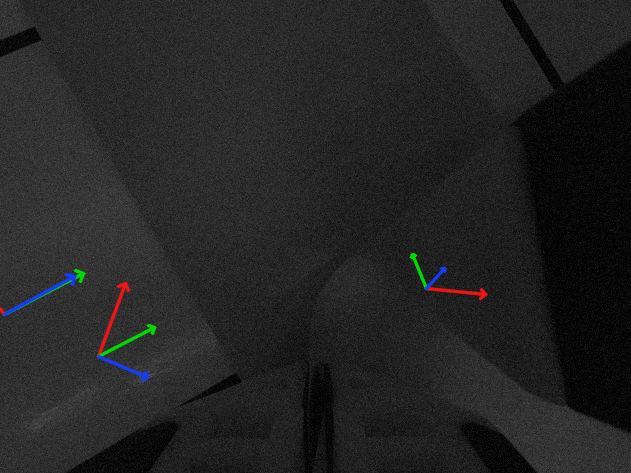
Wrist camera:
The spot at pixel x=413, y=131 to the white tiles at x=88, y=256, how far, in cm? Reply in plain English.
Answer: Around 8.8 centimetres.
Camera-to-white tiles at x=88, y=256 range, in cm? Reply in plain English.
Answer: Roughly 9.3 centimetres from the viewpoint.
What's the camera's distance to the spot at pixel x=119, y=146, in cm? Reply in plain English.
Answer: Roughly 9.7 centimetres.
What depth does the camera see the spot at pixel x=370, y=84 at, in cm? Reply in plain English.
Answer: I'd estimate 10.5 centimetres.
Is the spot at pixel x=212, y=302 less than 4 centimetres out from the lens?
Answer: no
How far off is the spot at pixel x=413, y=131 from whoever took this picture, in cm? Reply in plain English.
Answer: Depth: 10.5 centimetres.
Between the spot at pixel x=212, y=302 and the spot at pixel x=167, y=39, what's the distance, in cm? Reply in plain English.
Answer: It's about 6.9 centimetres.
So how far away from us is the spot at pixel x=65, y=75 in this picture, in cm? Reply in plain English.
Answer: The spot at pixel x=65, y=75 sits about 9.7 centimetres away.
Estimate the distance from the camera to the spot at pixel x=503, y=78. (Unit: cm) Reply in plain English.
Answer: It's 10.9 centimetres away.
